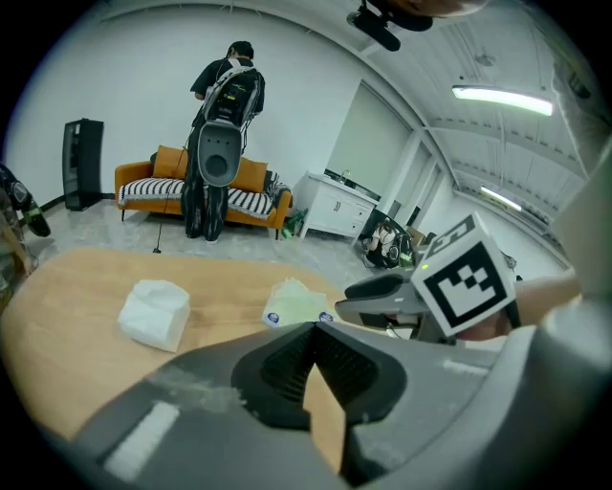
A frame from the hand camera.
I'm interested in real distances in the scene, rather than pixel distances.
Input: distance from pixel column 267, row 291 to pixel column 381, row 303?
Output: around 10.9 in
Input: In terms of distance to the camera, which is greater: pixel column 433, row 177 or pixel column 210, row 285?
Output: pixel column 433, row 177
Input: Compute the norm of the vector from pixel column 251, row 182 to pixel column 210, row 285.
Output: around 57.5 in
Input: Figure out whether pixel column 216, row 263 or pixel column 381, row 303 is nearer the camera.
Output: pixel column 381, row 303
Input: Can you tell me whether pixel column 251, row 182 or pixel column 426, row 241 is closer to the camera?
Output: pixel column 251, row 182
